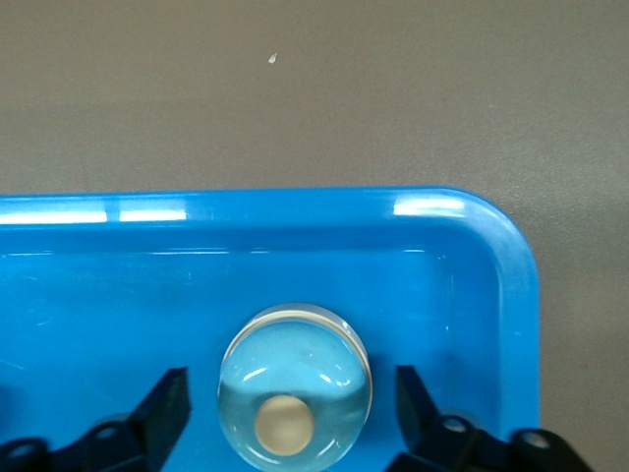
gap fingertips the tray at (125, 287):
87 mm
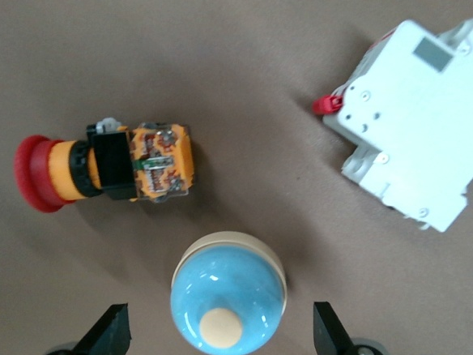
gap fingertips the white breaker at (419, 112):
129 mm
